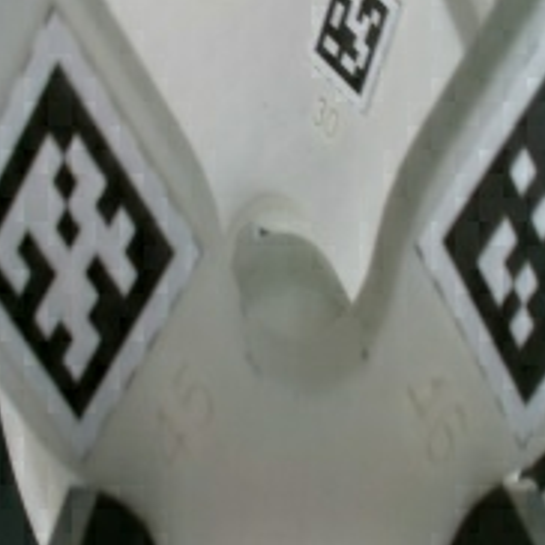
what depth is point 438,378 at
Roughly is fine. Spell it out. Sixty-eight millimetres.
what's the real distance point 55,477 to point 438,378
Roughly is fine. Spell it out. One hundred fifty-five millimetres.
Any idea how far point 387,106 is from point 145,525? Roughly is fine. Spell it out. One hundred thirty-two millimetres.
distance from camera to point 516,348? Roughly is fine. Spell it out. Sixty-seven millimetres.
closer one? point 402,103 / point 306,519 Point 306,519.
